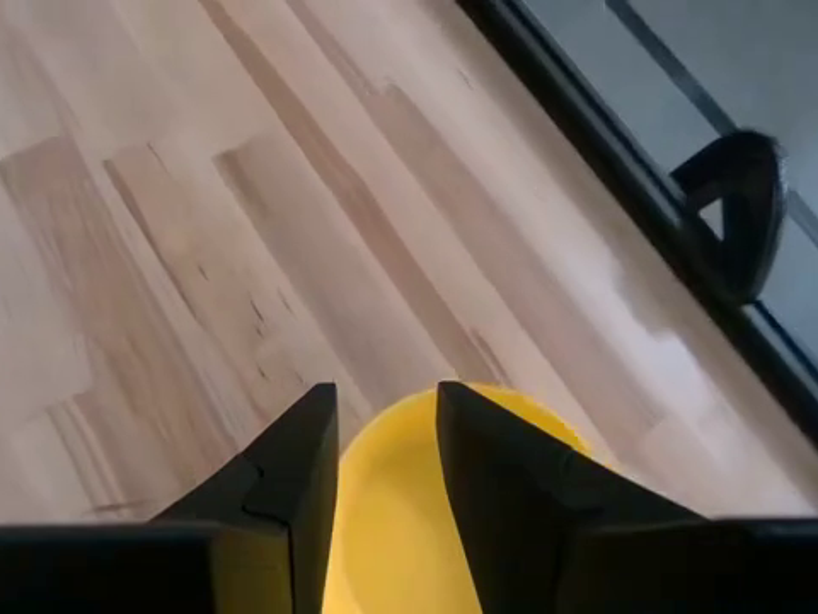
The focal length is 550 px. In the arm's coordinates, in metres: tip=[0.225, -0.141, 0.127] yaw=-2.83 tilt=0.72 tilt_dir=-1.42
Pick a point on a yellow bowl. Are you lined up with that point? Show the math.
Yellow bowl: at (397, 568)
Where the gripper would land if lowered straight down: (322, 464)
Offset right in the image ≈ 0.033 m
Offset up in the image ≈ -0.043 m
Image right, in the arm's axes = (cos(yaw), sin(yaw)) = (cos(-2.83), sin(-2.83)) = (-0.952, -0.307)
Image up, in the arm's axes = (-sin(yaw), cos(yaw)) = (0.307, -0.952)
Move = offset right × image right + offset up × image up = 0.033 × (-0.952, -0.307) + (-0.043) × (0.307, -0.952) = (-0.045, 0.031) m
New position = tip + move = (0.225, -0.141) + (-0.045, 0.031) = (0.180, -0.110) m
Length of the move = √((-0.045)² + 0.031²) = 0.055 m
Lined up (within 0.02 m)? 0.055 ≥ 0.02, so no
